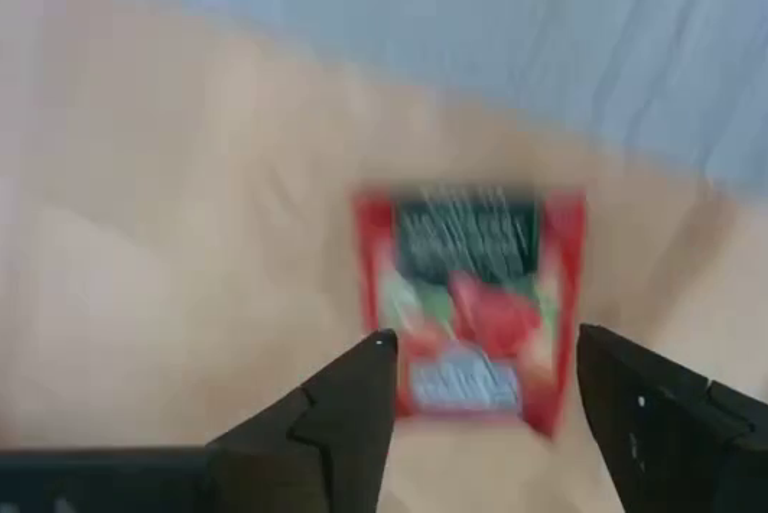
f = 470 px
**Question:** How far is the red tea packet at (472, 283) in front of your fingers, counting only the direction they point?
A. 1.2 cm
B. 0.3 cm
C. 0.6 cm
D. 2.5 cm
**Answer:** D.

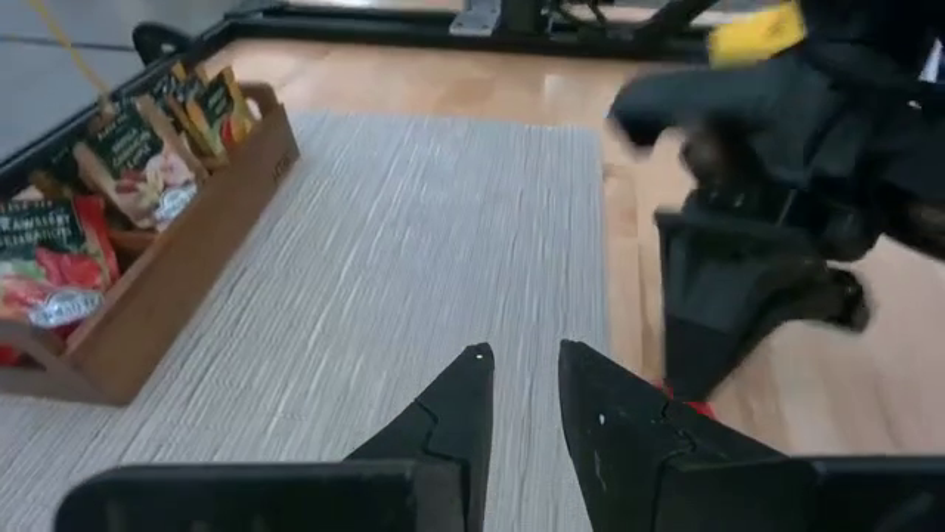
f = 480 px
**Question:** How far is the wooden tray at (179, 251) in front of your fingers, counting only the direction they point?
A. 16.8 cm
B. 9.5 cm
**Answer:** A.

